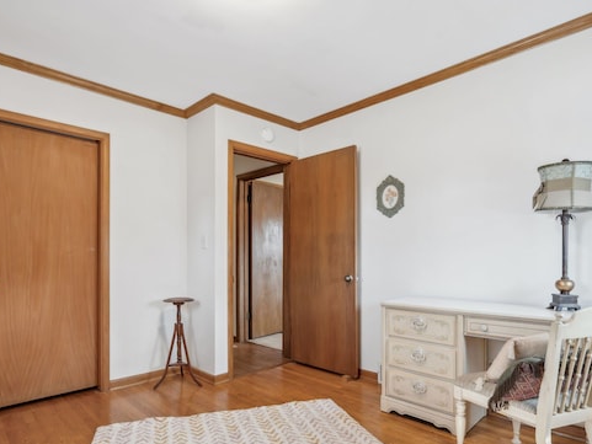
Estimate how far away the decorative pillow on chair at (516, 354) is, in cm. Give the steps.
Edges: (486, 371), (548, 342)
Physical size ≈ 31.6 cm
Size in the image = sqrt((548 - 486)^2 + (371 - 342)^2) = 68 px
Focal length ≈ 380 px
Distance from the camera = focal length * physical size / size in the image = 380 * 31.6 / 68 = 176.6 cm
